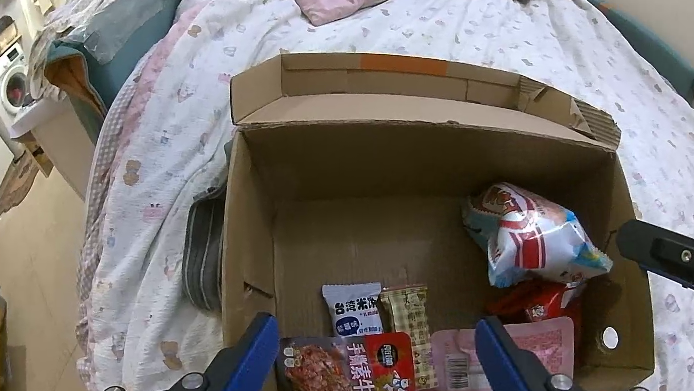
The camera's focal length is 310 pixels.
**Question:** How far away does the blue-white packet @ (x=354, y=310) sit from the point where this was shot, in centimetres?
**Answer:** 21.9 cm from the camera.

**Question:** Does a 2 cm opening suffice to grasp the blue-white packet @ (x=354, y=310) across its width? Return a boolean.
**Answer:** false

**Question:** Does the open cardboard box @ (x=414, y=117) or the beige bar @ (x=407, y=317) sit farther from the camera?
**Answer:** The beige bar is deeper.

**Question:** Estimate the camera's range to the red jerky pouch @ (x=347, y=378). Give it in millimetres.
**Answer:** It's 198 mm away.

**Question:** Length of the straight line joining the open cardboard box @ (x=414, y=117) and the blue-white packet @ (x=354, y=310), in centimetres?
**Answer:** About 13.7 cm, straight-line.

